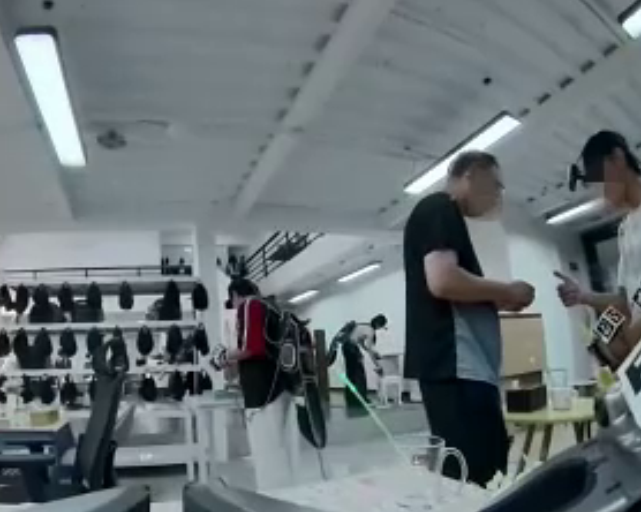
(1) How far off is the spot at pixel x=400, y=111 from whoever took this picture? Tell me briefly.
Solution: Relative to the camera, the spot at pixel x=400, y=111 sits at a depth of 10.2 ft.
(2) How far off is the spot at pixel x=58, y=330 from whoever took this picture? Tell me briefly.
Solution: Relative to the camera, the spot at pixel x=58, y=330 sits at a depth of 7.7 ft.
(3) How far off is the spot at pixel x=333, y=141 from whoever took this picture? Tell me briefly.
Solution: Relative to the camera, the spot at pixel x=333, y=141 sits at a depth of 11.0 ft.
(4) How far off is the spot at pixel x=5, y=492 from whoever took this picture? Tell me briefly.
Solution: Relative to the camera, the spot at pixel x=5, y=492 sits at a depth of 2.7 ft.
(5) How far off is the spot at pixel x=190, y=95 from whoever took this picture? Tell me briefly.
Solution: Relative to the camera, the spot at pixel x=190, y=95 sits at a depth of 7.7 ft.
